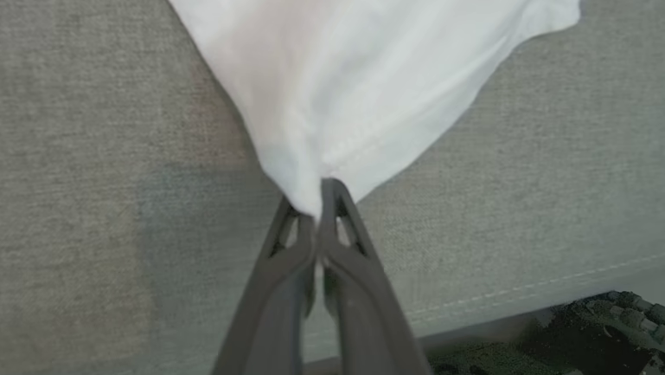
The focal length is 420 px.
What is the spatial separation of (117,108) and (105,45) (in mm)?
16

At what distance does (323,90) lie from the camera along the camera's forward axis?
0.355 feet

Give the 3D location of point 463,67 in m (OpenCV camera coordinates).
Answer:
(0.039, -0.036, 0.126)

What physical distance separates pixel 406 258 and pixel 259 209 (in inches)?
2.05

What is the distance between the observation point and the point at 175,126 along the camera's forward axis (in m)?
0.113

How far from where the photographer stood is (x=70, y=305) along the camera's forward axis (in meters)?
0.111

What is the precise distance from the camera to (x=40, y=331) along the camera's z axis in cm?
11.0

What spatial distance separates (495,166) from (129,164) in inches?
4.57

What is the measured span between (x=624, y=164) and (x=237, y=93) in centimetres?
15.1

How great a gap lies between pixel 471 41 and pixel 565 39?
2.04 inches

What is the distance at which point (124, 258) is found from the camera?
114 millimetres

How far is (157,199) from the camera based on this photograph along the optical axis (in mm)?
115

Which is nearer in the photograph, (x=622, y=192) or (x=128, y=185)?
(x=128, y=185)

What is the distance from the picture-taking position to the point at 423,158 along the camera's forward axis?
13.9 centimetres

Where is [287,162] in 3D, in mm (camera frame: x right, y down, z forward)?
(-11, -6, 106)

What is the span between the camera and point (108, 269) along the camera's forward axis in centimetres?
11.3

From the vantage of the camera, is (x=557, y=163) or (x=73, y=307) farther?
(x=557, y=163)

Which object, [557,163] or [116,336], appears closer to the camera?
[116,336]

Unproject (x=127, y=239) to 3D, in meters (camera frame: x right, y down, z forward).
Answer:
(-0.055, 0.014, 0.114)

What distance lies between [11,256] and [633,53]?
0.217 m

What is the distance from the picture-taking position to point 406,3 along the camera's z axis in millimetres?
113
